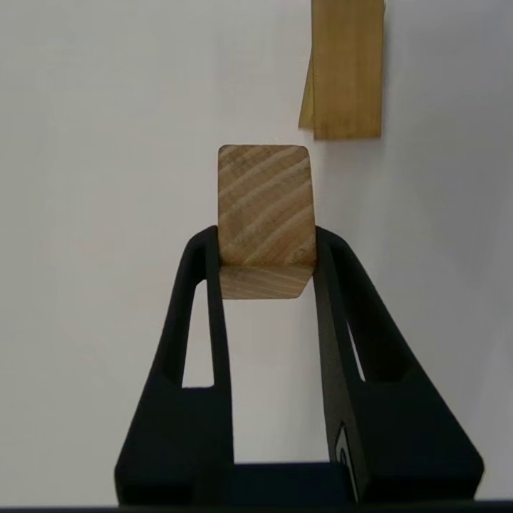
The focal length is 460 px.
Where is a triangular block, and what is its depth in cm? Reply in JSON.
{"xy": [266, 217], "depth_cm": 11.6}
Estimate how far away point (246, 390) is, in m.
0.312
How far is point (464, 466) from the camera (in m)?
0.066
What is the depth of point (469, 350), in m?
0.269
